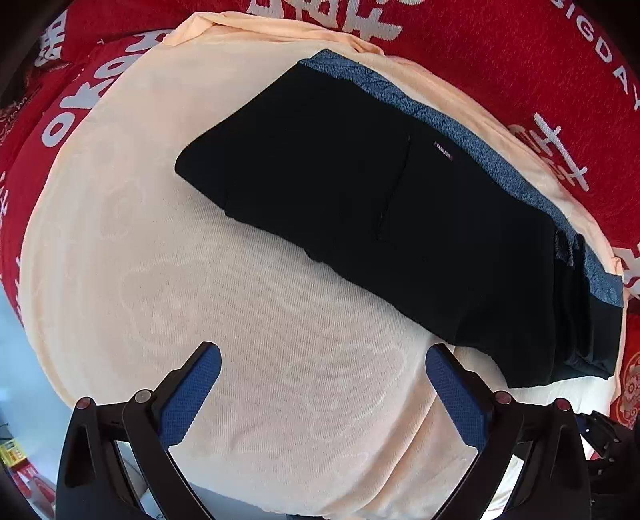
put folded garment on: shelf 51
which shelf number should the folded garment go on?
shelf 51
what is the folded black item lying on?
it's lying on the peach-coloured cloth.
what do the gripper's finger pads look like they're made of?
they look like a blue rubbery or textured soft material.
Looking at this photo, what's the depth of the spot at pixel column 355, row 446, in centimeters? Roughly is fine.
~16 centimeters
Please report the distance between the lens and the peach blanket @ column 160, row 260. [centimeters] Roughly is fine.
~17 centimeters
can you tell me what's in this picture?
a robot gripper with blue pads reaches toward a folded black garment with a blue-grey patterned band, lying on a peach cloth with red printed fabric around it.
